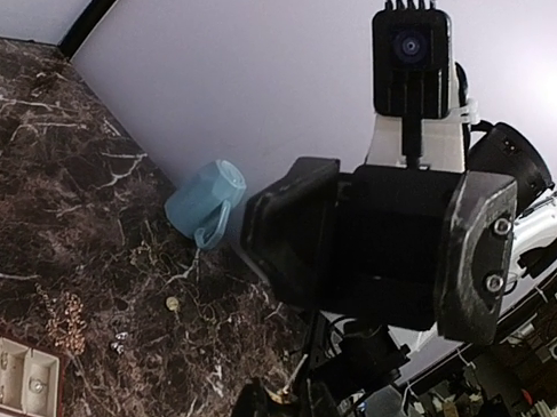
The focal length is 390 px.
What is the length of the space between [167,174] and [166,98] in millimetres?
143

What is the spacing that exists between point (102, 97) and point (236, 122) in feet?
0.97

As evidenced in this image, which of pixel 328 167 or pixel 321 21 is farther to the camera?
pixel 321 21

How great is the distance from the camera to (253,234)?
108mm

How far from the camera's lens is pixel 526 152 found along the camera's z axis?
0.20m

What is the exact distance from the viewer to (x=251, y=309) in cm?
57.0

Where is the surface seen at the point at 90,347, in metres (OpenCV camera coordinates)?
(-0.168, 0.127, 0.311)

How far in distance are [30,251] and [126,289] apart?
0.376 ft

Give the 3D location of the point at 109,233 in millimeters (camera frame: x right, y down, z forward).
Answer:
(-201, 31, 438)

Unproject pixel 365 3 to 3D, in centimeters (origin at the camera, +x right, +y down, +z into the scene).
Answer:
(14.8, -34.4, 59.0)

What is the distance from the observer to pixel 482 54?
573 millimetres

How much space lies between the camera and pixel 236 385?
1.391 ft

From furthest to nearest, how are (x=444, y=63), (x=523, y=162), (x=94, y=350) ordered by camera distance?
(x=94, y=350) > (x=523, y=162) > (x=444, y=63)

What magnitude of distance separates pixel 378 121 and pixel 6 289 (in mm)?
316

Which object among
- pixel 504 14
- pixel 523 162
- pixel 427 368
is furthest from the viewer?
pixel 427 368

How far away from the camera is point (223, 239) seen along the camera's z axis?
658 mm

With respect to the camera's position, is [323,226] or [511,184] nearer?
[511,184]

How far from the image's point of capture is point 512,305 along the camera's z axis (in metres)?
0.67

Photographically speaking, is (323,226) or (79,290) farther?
(79,290)

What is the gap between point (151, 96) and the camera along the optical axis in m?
0.70

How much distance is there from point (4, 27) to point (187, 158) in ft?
1.38

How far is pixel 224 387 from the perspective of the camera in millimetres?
408

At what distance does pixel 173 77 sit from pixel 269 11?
0.701 ft
